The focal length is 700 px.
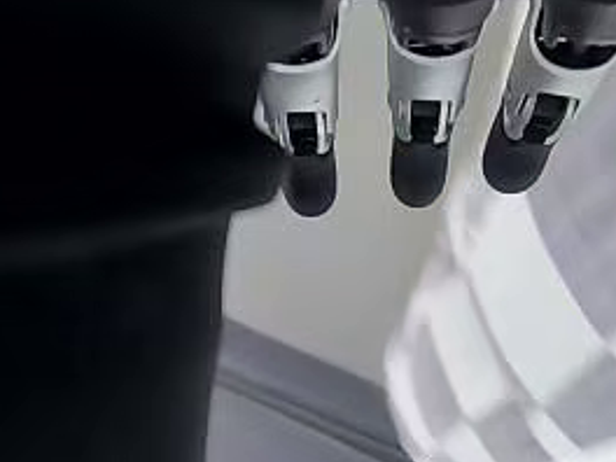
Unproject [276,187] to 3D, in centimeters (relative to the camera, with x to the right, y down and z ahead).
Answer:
(-0.3, -0.4, 6.4)

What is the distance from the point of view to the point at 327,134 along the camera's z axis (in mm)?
180

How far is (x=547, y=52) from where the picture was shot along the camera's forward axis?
142 millimetres

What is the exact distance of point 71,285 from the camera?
0.175ft

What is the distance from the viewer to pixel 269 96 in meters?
0.171

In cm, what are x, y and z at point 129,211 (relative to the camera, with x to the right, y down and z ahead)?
(-1.3, -0.1, 5.4)

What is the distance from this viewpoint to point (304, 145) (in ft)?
0.604

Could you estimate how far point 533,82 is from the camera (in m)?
0.153

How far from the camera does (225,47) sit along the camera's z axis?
0.059 meters

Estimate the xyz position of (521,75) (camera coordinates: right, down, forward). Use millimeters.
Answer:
(45, -32, 158)

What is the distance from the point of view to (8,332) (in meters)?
0.052

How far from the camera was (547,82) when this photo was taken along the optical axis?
15.0 centimetres
